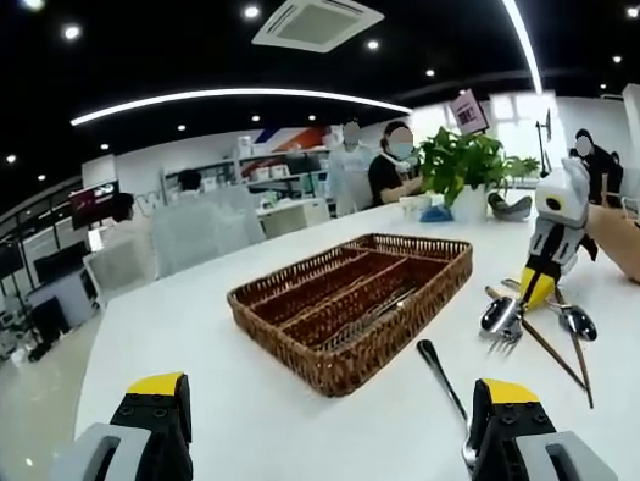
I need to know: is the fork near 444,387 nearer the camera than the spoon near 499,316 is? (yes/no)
yes
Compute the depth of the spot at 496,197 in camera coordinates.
about 73.5 cm
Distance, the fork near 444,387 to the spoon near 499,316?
about 11.3 cm
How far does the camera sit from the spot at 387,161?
about 160.5 cm
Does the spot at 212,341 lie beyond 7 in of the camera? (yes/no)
yes
